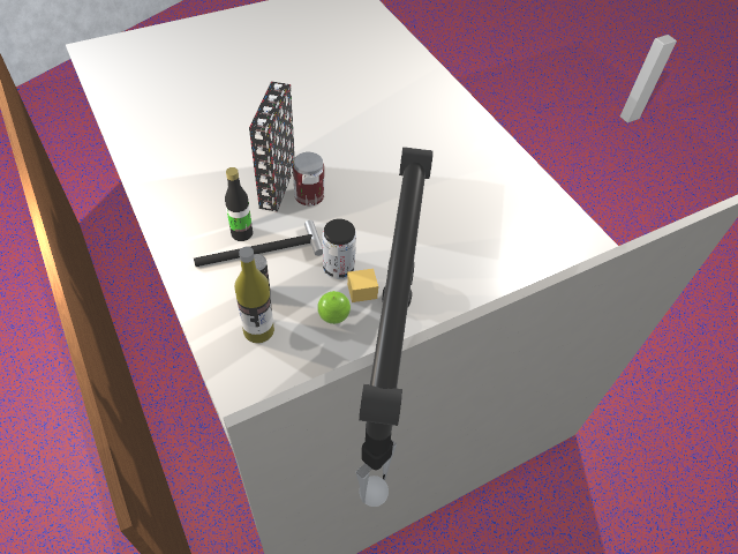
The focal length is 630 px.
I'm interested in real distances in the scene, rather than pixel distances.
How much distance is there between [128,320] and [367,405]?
73.64 inches

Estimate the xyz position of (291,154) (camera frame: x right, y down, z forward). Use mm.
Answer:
(-227, -358, 1848)

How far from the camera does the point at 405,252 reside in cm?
115.0

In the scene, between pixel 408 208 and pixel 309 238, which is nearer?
pixel 408 208

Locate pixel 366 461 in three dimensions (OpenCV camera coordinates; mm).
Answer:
(-5, 322, 1110)

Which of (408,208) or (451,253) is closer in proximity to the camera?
(408,208)

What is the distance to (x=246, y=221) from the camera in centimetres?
168.5

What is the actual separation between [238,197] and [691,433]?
1.914m

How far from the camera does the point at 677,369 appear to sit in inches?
101.13

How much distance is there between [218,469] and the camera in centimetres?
222.7

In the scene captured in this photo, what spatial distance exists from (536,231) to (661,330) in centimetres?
120.6

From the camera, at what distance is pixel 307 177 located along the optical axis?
68.33 inches

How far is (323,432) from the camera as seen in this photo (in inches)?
47.13

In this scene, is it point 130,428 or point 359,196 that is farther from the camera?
point 359,196

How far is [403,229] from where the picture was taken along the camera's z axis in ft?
3.868

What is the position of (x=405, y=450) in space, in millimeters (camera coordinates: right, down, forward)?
(87, 417, 1522)

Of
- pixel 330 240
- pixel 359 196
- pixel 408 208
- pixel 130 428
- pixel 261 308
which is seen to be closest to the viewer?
pixel 408 208

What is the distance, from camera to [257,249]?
5.556 feet

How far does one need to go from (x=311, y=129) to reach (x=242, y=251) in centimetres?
82.6

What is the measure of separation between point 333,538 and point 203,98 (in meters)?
1.441

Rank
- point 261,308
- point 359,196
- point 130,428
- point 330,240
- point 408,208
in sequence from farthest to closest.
point 359,196, point 130,428, point 330,240, point 261,308, point 408,208

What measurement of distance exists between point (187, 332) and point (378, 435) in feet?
2.293

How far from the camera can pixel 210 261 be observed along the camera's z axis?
1666mm
